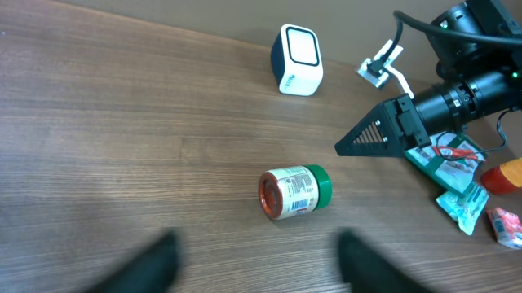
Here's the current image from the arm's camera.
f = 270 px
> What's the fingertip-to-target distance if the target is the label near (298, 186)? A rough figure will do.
Around 0.25 m
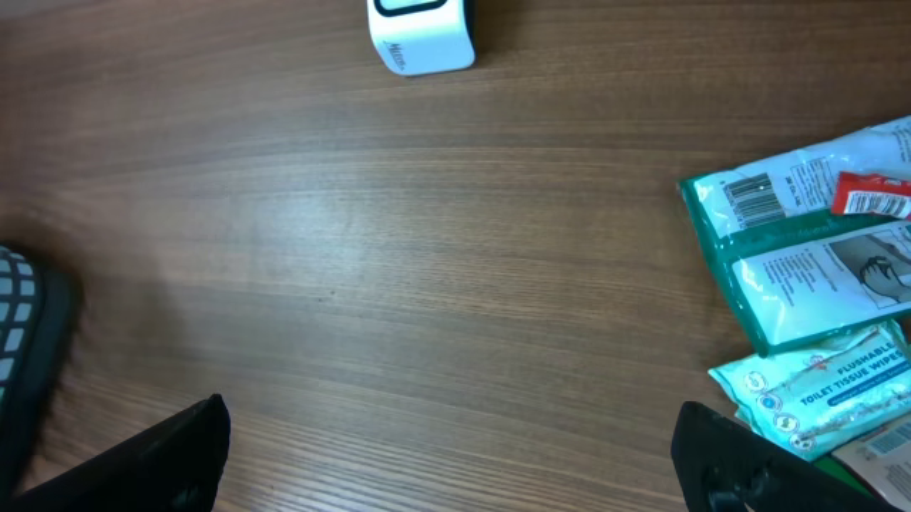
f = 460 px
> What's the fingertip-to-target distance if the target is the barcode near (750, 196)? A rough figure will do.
Around 0.33 m
